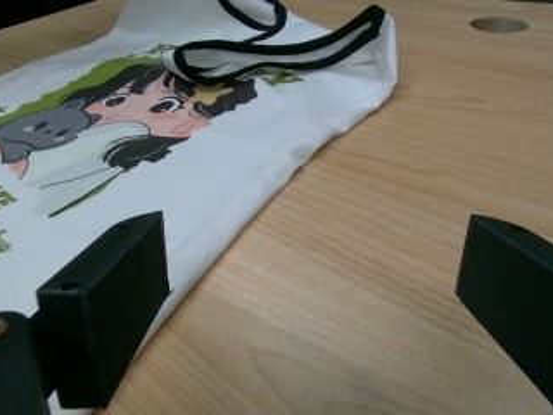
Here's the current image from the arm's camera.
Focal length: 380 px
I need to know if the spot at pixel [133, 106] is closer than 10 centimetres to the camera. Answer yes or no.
No
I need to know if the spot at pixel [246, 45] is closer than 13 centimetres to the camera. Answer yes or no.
No
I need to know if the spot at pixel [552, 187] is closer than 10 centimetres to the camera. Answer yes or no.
No
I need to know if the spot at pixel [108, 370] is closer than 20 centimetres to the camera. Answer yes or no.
Yes
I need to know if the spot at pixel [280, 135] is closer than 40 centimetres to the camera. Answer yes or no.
Yes
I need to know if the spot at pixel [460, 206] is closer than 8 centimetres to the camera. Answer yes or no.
No
